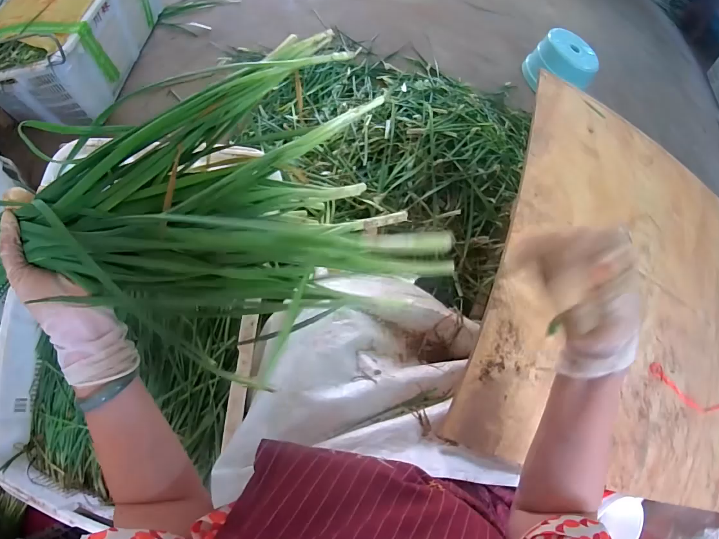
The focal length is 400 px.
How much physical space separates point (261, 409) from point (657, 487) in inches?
22.86

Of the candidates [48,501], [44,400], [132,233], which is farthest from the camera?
[44,400]

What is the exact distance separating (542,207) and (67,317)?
20.99 inches

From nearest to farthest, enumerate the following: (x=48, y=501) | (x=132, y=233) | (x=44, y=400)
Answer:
(x=132, y=233) < (x=48, y=501) < (x=44, y=400)

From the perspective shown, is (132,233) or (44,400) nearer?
(132,233)

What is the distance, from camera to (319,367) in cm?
43.2

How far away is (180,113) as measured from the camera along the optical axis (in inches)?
8.83

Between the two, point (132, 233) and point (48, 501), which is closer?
point (132, 233)

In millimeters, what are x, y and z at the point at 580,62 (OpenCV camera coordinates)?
(751, -665, 1024)

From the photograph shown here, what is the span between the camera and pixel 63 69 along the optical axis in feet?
2.21

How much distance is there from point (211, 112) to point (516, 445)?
1.504ft

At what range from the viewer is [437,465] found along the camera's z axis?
369 mm

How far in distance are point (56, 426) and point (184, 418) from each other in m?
0.25

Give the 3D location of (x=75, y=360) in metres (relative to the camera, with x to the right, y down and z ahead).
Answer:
(-0.204, 0.069, 0.228)

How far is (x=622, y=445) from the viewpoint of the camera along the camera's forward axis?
403 millimetres

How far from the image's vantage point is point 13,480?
40.4cm

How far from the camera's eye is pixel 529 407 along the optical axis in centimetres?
41.2

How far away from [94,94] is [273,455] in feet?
3.57

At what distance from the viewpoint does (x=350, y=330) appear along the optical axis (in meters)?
0.46

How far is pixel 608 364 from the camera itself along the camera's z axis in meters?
0.23

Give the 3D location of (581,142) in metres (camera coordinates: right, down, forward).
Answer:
(0.351, -0.192, 0.525)

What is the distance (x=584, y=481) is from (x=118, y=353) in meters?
0.39
